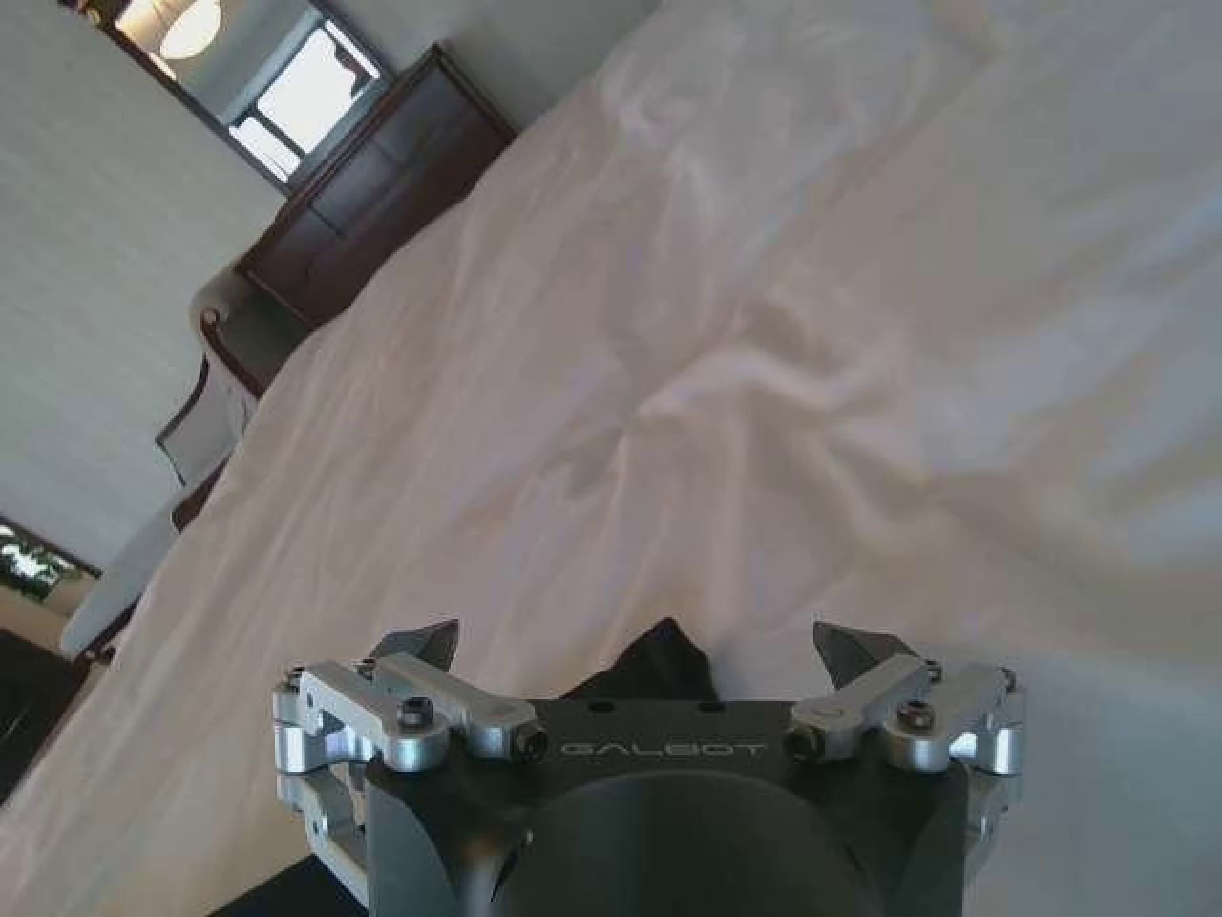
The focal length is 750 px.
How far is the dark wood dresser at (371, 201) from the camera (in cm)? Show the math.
Real span ~ 113.8 cm
Edge pixels: (281, 302), (475, 88)
Span in pixels = sqrt((475 - 281)**2 + (302 - 88)**2) = 289 px
Depth = focal length * real span / span in pixels = 750 * 113.8 / 289 = 295.3 cm
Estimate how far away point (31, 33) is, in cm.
284.6
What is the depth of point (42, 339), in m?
3.430
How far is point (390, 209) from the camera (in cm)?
288.3
